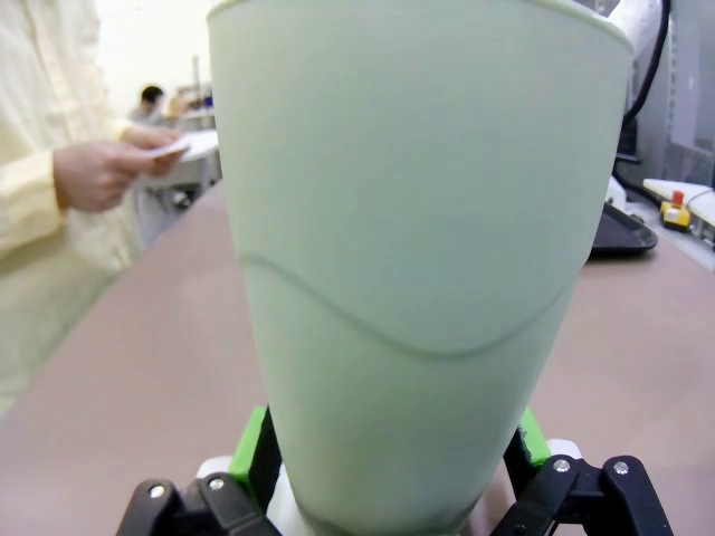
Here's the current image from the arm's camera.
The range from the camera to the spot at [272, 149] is 6.3cm.
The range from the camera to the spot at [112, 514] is 12.8cm.
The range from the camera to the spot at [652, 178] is 283.6cm.
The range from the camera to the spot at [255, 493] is 10.7cm.
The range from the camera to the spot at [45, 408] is 17.7cm.
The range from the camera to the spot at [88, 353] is 22.7cm.
